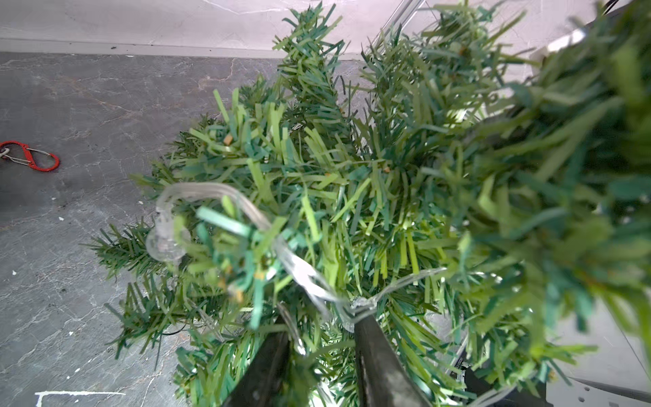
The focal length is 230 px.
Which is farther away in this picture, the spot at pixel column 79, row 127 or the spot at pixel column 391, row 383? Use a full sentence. Of the pair the spot at pixel column 79, row 127 and the spot at pixel column 391, row 383, the one farther out is the spot at pixel column 79, row 127.
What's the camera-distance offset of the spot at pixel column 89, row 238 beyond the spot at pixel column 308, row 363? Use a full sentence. The extra depth of the spot at pixel column 89, row 238 over the spot at pixel column 308, row 363 is 18.8 cm.
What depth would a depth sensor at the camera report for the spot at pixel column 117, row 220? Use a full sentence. The distance from the camera to the spot at pixel column 117, row 220 comes out to 28.5 cm.
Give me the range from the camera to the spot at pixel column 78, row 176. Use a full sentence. The distance between the lens and the spot at pixel column 78, row 176 is 28.1 cm.
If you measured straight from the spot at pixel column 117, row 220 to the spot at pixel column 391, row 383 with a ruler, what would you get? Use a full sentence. The distance separating the spot at pixel column 117, row 220 and the spot at pixel column 391, row 383 is roughly 35.7 cm.
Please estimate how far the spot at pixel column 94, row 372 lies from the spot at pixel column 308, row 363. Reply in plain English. Straight-line distance, the spot at pixel column 94, row 372 to the spot at pixel column 308, row 363: 30.5 cm.
